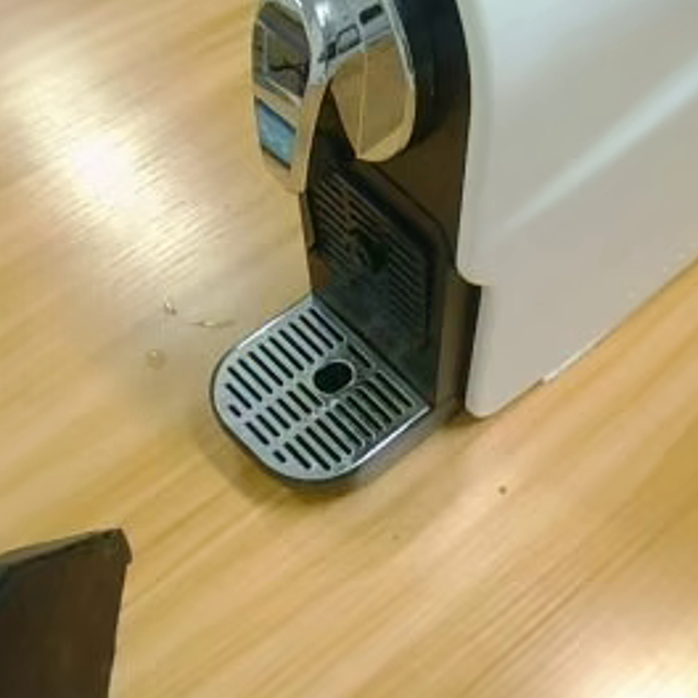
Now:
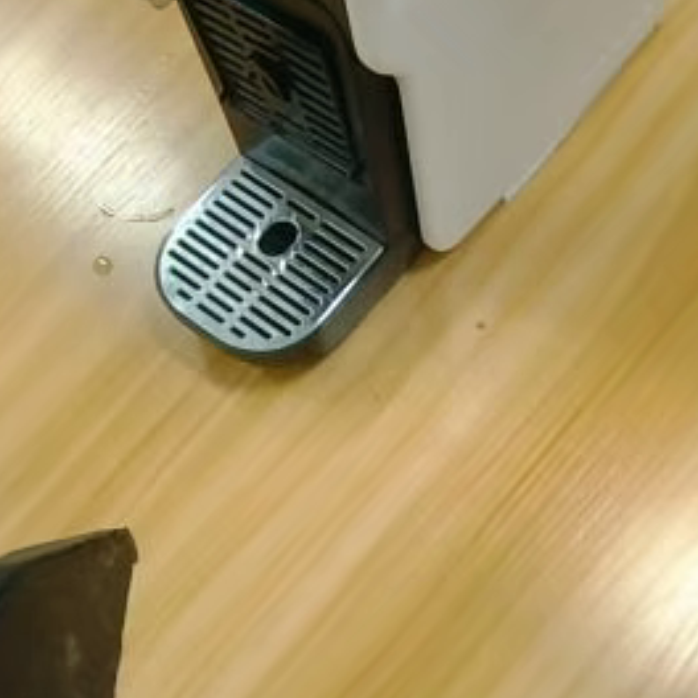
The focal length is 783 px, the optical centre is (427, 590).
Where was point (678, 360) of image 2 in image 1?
[677, 560]
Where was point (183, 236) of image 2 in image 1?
[244, 356]
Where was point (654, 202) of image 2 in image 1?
[675, 411]
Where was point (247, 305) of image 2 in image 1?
[293, 433]
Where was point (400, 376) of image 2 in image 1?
[421, 523]
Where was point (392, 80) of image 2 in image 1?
[479, 288]
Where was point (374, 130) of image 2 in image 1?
[449, 318]
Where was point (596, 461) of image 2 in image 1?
[590, 639]
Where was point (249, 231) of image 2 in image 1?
[308, 365]
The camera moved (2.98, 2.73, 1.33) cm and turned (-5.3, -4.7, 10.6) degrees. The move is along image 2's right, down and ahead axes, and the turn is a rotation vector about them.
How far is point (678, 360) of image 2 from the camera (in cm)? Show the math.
In image 1: (677, 560)
Lens distortion: small
Corrected for the turn = (677, 560) rotated by (5.3, 4.7, -10.6) degrees = (736, 432)
Disparity in y = 432 - 360 = 72 px
Pixels from centre = 432 - 590 = -158 px
Depth = (focal length * move down - pixels from centre * move ahead) / disparity = (783 * 2.73 - (-158) * 1.33) / 72 = (2137.59 - (-210.14)) / 72 = 2347.73 / 72 = 32.6 cm
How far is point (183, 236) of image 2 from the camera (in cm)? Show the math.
In image 1: (244, 356)
Lens distortion: small
Corrected for the turn = (244, 356) rotated by (5.3, 4.7, -10.6) degrees = (259, 313)
Disparity in y = 313 - 236 = 77 px
Pixels from centre = 313 - 590 = -277 px
Depth = (focal length * move down - pixels from centre * move ahead) / disparity = (783 * 2.73 - (-277) * 1.33) / 77 = (2137.59 - (-368.41)) / 77 = 2506 / 77 = 32.5 cm
